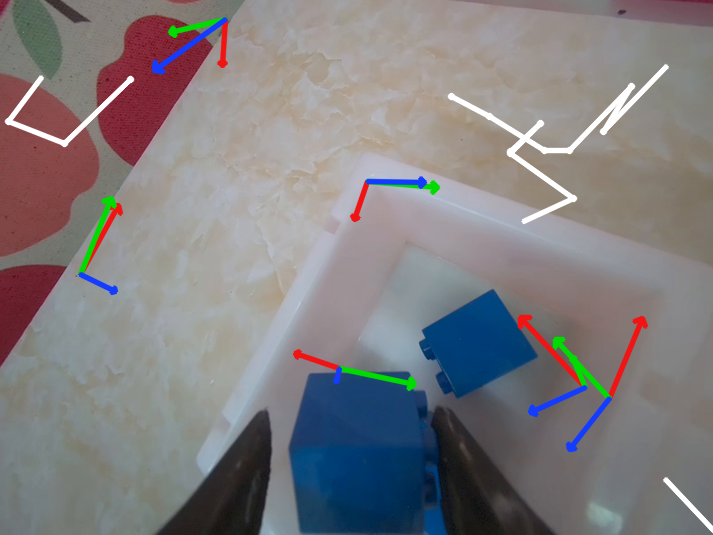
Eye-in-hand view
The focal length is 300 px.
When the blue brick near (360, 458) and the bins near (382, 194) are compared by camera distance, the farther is the bins.
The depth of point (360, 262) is 15.0 centimeters.
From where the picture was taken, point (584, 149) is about 17.5 centimeters away.
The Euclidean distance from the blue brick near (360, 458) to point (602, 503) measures 6.3 centimeters.
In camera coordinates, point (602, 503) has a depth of 8.0 centimeters.
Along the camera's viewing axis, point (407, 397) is 9.4 centimeters out.
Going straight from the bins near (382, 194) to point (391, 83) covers 14.8 centimeters.
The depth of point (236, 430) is 12.3 centimeters.
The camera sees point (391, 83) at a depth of 23.7 centimeters.
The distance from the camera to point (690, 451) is 7.6 centimeters.
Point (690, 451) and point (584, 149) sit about 15.5 centimeters from each other.
